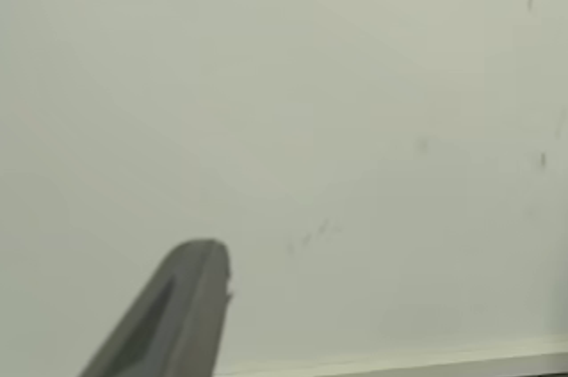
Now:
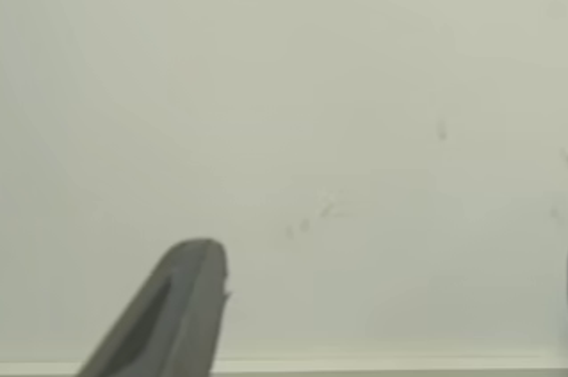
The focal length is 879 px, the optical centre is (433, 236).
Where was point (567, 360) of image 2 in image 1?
[560, 345]
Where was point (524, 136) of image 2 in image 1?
[495, 141]
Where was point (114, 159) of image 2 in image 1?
[127, 195]
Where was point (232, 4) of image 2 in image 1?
[223, 46]
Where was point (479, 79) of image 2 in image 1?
[450, 93]
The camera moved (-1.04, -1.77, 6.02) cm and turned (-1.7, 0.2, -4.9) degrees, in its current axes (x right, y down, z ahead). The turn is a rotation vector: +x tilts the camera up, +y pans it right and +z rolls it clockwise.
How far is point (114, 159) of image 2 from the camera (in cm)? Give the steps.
In image 1: (127, 195)
Lens distortion: small
Without the rotation = (127, 195) rotated by (1.7, -0.2, 4.9) degrees = (129, 143)
Disparity in y = 143 - 159 = -16 px
Pixels from centre = 143 - 236 = -93 px
Depth = (focal length * move down - pixels from centre * move ahead) / disparity = (879 * (-1.77) - (-93) * 6.02) / (-16) = (-1555.83 - (-559.86)) / (-16) = -995.97 / (-16) = 62.2 cm
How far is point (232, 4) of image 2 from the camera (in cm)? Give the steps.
In image 1: (223, 46)
Lens distortion: small
Without the rotation = (223, 46) rotated by (1.7, -0.2, 4.9) degrees = (236, 1)
Disparity in x = 236 - 232 = 4 px, too small to triangulate
Estimated depth ~ 57.0 cm
